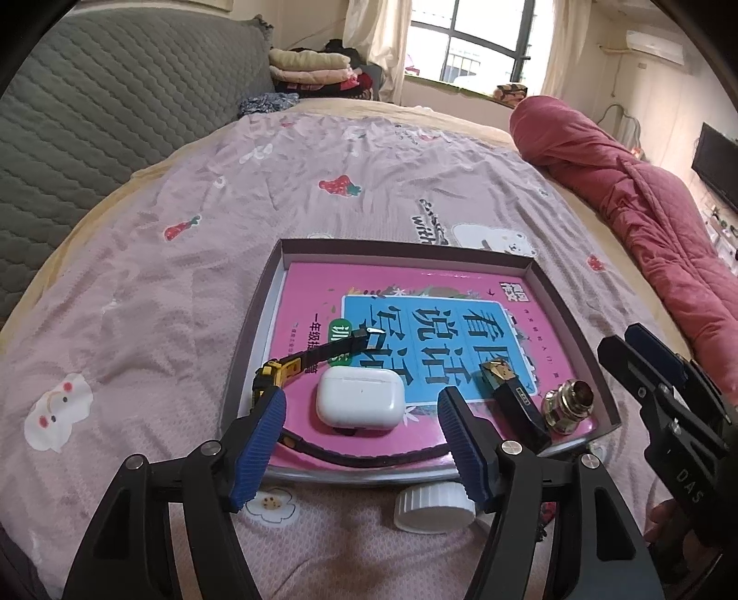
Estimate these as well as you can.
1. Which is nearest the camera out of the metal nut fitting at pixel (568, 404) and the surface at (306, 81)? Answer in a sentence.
Of the metal nut fitting at pixel (568, 404) and the surface at (306, 81), nearest the camera position is the metal nut fitting at pixel (568, 404).
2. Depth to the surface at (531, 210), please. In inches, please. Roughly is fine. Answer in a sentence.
The camera sees the surface at (531, 210) at a depth of 19 inches.
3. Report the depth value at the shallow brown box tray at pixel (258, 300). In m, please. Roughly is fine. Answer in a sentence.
The camera is separated from the shallow brown box tray at pixel (258, 300) by 0.23 meters.
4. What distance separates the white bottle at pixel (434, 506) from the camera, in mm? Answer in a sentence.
Along the camera's viewing axis, the white bottle at pixel (434, 506) is 127 millimeters out.
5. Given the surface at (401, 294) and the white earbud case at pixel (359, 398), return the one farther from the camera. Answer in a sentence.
Of the two, the surface at (401, 294) and the white earbud case at pixel (359, 398), the farther is the surface at (401, 294).
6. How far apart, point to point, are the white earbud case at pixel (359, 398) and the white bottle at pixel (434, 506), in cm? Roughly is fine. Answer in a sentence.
The direct distance between the white earbud case at pixel (359, 398) and the white bottle at pixel (434, 506) works out to 8 centimeters.
